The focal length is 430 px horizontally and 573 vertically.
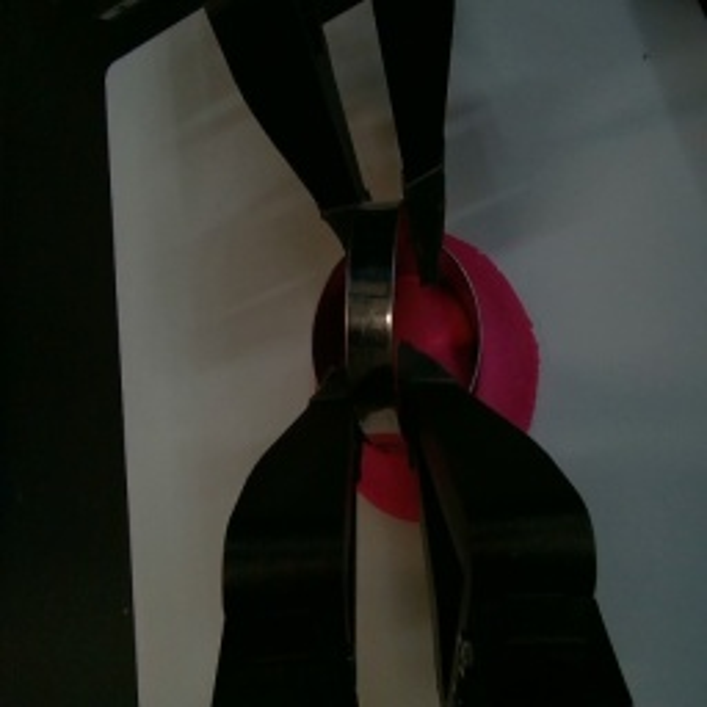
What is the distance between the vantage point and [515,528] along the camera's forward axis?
0.07 metres

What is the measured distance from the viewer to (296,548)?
0.234 feet

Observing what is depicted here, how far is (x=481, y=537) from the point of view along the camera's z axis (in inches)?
2.81

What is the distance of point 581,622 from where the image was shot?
0.07 metres

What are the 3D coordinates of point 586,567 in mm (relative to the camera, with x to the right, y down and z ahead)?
(39, 27, 71)

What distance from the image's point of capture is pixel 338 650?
0.221ft

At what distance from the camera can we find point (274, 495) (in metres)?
0.08

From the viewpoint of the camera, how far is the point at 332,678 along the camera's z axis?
0.07 metres

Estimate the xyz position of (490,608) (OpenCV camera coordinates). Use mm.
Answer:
(22, 31, 70)

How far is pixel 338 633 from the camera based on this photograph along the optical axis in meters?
0.07

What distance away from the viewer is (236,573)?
0.07m
